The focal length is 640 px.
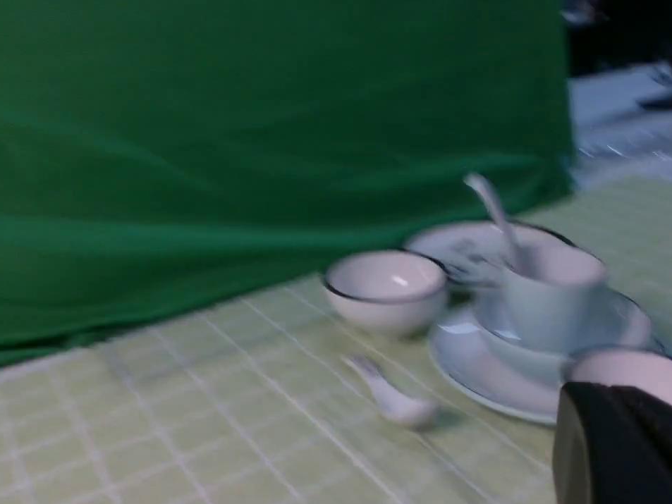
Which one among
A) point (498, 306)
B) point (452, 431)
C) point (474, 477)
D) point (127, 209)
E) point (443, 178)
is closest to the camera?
point (474, 477)

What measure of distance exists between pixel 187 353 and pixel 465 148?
0.440 m

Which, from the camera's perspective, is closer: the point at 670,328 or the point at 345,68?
the point at 670,328

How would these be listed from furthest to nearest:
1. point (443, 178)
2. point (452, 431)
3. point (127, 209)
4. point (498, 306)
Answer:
point (443, 178) > point (127, 209) > point (498, 306) > point (452, 431)

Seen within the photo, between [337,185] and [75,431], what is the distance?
37.0cm

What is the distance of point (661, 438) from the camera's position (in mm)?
92

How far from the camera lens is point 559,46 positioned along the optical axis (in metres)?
0.849

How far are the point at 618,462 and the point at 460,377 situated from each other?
1.319ft

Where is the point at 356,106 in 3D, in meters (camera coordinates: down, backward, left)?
(-0.161, -0.705, -0.023)

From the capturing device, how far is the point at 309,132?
684 mm

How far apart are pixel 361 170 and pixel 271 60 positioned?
0.540 ft

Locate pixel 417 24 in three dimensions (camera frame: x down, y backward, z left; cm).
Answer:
(-25.7, -71.9, -9.2)

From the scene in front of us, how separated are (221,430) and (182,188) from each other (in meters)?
0.260

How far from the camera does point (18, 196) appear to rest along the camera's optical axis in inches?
22.04

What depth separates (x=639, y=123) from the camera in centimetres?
137.5

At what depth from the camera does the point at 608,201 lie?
88.7 centimetres

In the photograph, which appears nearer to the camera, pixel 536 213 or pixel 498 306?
pixel 498 306

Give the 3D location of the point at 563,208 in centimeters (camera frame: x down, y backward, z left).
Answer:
(-6.2, -88.3, -32.0)

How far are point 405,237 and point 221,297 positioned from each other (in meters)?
0.237

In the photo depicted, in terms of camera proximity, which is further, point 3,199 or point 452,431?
point 3,199

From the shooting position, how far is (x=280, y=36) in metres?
0.637

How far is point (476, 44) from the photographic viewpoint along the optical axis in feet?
2.534

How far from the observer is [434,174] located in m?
0.785
